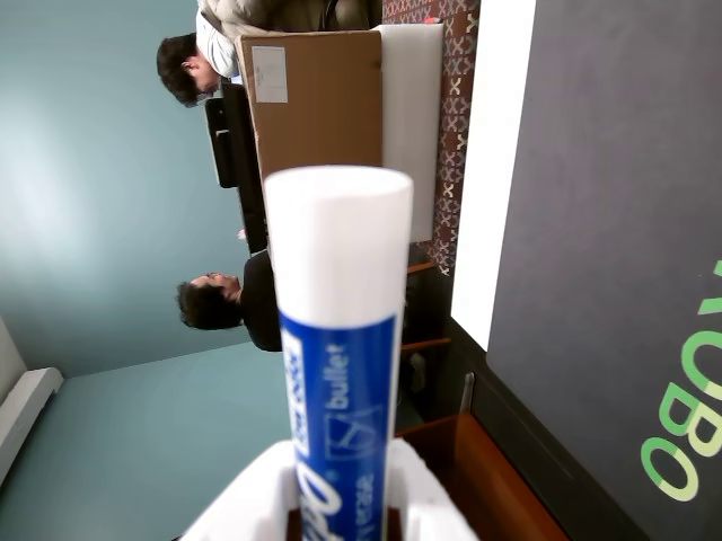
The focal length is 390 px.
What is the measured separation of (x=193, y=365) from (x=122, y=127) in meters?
1.64

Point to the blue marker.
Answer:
[340, 339]

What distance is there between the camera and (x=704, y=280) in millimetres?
208

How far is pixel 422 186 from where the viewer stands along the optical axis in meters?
0.72

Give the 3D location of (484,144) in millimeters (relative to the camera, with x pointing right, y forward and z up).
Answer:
(118, 370, 124)

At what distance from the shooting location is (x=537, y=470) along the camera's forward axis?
1448 mm

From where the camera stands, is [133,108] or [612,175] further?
[133,108]

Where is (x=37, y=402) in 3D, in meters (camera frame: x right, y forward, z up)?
(-2.056, 2.488, -0.814)

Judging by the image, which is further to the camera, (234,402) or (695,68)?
(234,402)

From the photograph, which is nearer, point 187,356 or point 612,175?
point 612,175

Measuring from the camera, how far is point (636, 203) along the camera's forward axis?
0.782ft

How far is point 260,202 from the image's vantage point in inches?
29.68

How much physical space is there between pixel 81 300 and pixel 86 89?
51.21 inches

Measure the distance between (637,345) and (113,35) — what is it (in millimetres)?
2654

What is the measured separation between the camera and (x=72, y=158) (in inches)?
87.13

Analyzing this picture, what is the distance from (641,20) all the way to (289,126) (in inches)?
20.38

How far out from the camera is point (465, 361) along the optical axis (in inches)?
69.83

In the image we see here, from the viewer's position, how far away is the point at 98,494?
2014mm
